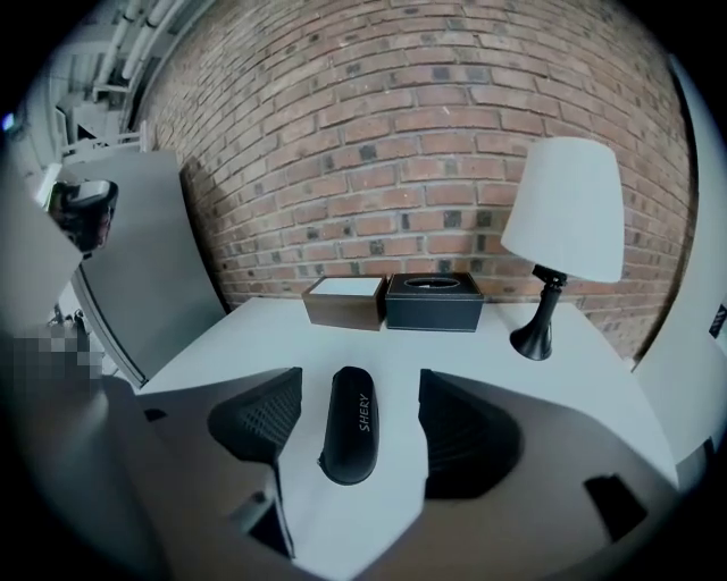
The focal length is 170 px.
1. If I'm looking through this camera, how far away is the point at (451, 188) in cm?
About 33.5 centimetres
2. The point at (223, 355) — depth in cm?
About 39.2 centimetres
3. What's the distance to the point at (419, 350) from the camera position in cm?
About 33.7 centimetres
